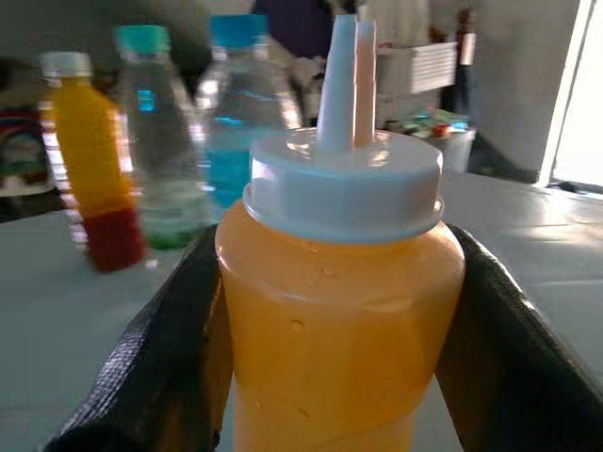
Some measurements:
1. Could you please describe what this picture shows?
A gripper's dark fingers are around an orange squeeze bottle with a whitish nozzle cap, with three blurry bottles standing on a grey table behind it.
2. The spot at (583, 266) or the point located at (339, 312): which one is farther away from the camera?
Looks like the spot at (583, 266).
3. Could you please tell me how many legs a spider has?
A spider has eight legs.
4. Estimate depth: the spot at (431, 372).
Around 0.074 m.
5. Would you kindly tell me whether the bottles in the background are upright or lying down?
The bottles in the background are standing upright.
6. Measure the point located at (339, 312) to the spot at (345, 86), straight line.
Just about 0.036 m.
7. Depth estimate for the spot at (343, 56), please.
Roughly 0.060 m from the viewpoint.
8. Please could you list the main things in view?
Squeeze bottle, gripper fingers, three other bottles, table, a bin-like container
